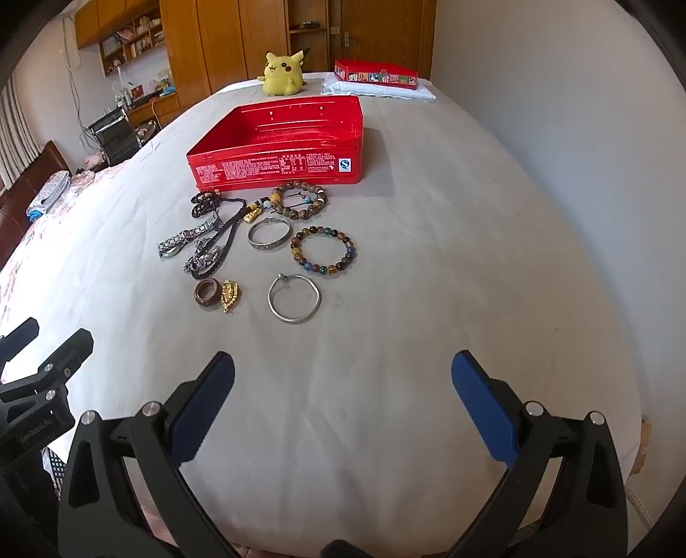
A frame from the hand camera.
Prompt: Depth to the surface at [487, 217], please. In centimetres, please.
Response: About 30.0 centimetres.

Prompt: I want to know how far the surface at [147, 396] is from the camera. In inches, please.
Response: About 6.6 inches.

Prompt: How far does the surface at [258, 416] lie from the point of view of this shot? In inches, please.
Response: About 6.6 inches.

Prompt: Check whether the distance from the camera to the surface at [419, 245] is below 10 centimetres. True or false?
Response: False.

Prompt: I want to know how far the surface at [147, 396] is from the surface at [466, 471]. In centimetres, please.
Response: About 26.6 centimetres.

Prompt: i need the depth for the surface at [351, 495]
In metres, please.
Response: About 0.134 metres.

